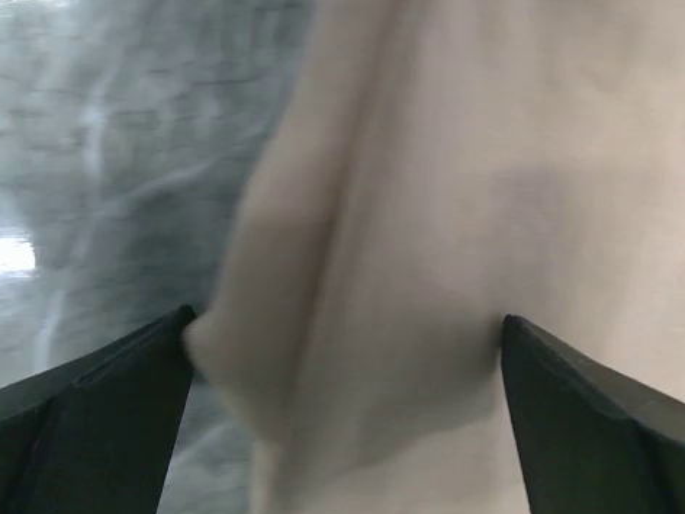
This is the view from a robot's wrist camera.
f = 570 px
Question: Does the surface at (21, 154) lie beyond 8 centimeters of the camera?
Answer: Yes.

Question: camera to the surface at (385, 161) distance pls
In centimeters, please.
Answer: I'd say 13 centimeters.

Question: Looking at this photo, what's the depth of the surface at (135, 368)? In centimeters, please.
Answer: Estimated at 11 centimeters.

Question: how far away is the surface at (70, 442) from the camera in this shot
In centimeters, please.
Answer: 9 centimeters, roughly.

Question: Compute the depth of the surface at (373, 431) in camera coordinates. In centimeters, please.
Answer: I'd say 15 centimeters.

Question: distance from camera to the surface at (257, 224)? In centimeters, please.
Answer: I'd say 14 centimeters.

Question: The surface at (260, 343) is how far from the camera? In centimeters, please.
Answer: The depth is 14 centimeters.

